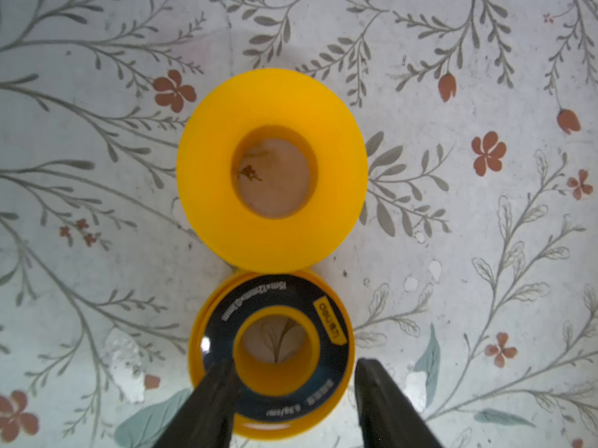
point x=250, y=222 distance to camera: 8.7 centimetres
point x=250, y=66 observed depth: 10.6 centimetres
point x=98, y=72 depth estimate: 10.2 centimetres
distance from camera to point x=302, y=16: 10.6 centimetres
